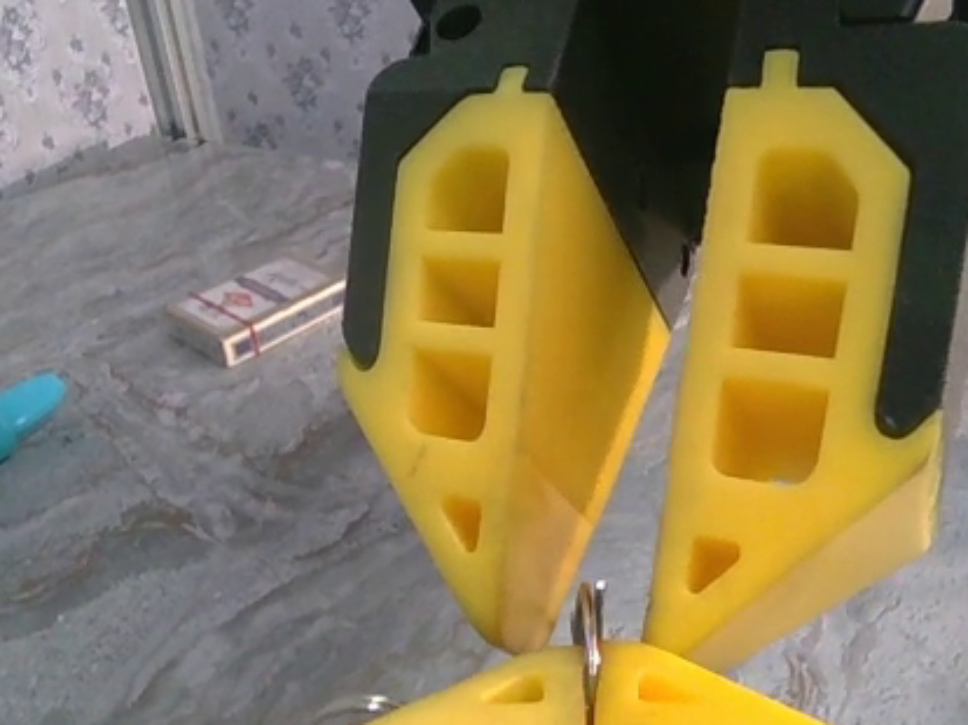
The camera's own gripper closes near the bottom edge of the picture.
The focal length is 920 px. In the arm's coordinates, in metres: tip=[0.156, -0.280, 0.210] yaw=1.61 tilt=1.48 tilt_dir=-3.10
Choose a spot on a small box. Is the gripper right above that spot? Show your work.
Small box: pixel (234, 319)
Where the gripper would land: below the image
Offset right in the image ~ -0.191 m
Offset up in the image ~ 0.373 m
Image right, in the arm's axes = (cos(yaw), sin(yaw)) = (cos(1.61), sin(1.61)) = (-0.039, 0.999)
Image up, in the arm's axes = (-sin(yaw), cos(yaw)) = (-0.999, -0.039)
Move = offset right * image right + offset up * image up = -0.191 * (-0.039, 0.999) + 0.373 * (-0.999, -0.039) = (-0.365, -0.205) m
New position = tip + move = (0.156, -0.280) + (-0.365, -0.205) = (-0.209, -0.485) m
Length of the move = sqrt((-0.365)**2 + (-0.205)**2) = 0.419 m
Lined up (within 0.02 m)? 0.419 >= 0.02, so no
